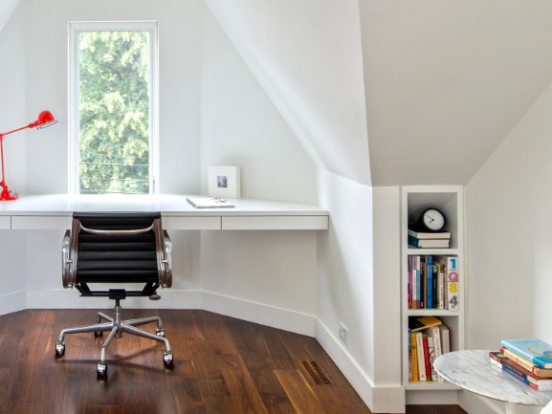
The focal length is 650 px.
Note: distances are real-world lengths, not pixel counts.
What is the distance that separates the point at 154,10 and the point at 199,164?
1159mm

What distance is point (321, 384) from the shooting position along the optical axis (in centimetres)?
385

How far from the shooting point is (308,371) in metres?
4.02

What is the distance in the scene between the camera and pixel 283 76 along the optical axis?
11.6ft

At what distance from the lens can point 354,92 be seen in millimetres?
2800

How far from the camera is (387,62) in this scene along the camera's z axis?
2573 mm

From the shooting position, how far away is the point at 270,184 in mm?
4637

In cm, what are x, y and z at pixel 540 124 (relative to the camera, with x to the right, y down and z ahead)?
(100, -35, 292)

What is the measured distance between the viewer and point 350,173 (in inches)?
143

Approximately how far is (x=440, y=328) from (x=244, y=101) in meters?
1.90

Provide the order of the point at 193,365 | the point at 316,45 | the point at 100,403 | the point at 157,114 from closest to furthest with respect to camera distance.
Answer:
the point at 316,45, the point at 100,403, the point at 193,365, the point at 157,114

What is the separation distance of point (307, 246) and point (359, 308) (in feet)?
3.05

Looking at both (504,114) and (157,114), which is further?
(157,114)

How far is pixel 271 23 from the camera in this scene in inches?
123

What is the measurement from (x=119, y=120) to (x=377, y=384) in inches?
94.5

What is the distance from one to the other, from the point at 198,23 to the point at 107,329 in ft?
7.17

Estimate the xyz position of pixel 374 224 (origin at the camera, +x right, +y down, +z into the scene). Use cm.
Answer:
(44, 7, 344)

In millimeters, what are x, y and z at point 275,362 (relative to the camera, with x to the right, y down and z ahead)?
(-46, 889, 4090)

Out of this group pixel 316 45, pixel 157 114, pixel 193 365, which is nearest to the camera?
pixel 316 45

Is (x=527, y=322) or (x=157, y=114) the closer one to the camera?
(x=527, y=322)

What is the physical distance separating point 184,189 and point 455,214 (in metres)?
1.90

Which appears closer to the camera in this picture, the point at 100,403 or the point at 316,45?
the point at 316,45

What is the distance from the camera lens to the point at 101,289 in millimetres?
4142
